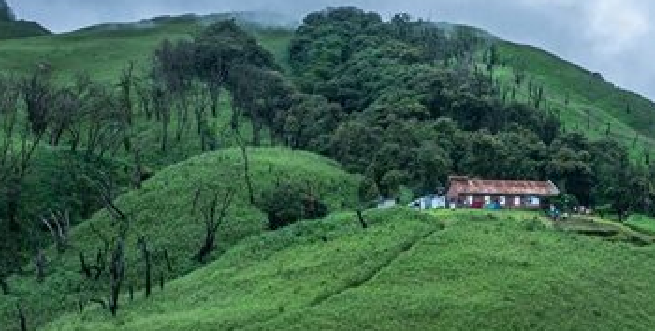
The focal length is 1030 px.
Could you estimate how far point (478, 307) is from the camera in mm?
62650

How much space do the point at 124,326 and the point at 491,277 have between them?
22736 mm

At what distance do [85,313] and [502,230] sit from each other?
29971mm

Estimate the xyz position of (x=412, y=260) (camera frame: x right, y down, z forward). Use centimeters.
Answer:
(591, 660, 7109)

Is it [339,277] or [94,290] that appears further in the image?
[94,290]

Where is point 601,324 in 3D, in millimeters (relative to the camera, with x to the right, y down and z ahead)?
(17004, 10020, 62775)

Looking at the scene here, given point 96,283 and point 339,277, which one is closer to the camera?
point 339,277

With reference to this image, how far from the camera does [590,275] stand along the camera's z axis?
6939 cm

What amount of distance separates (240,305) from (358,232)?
54.6ft

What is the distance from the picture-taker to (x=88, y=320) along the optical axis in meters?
67.8

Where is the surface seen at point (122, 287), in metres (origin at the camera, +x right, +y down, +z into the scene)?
(-14.87, 9.01, 81.06)

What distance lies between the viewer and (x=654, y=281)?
234 ft

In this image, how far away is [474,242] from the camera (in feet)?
244

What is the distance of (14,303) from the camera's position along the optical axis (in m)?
83.1

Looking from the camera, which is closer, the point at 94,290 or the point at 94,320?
the point at 94,320

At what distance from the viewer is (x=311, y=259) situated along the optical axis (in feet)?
247

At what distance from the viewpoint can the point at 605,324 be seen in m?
62.9

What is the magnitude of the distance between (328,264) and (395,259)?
465 centimetres

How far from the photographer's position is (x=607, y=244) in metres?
77.5

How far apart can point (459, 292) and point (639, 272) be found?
15.9 meters

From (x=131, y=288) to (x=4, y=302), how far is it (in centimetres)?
1413
